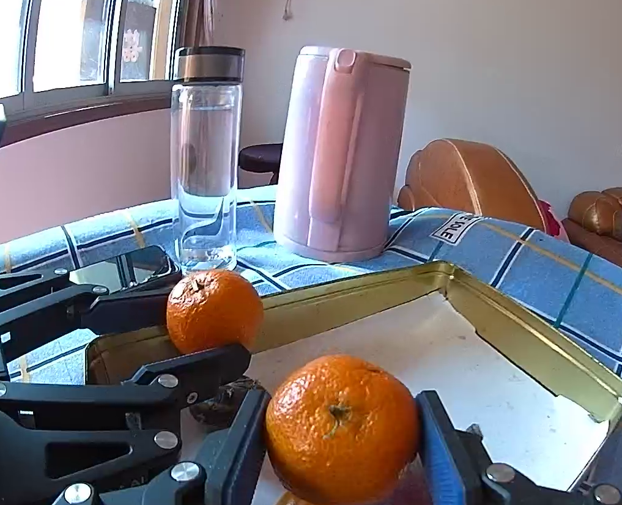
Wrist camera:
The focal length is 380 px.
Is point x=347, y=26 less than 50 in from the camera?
no
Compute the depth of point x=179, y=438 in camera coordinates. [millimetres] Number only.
100
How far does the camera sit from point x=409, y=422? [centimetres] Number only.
9.3
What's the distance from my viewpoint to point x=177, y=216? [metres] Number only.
0.347
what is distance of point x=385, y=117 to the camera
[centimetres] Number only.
35.5
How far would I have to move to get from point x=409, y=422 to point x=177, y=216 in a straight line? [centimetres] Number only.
30.9
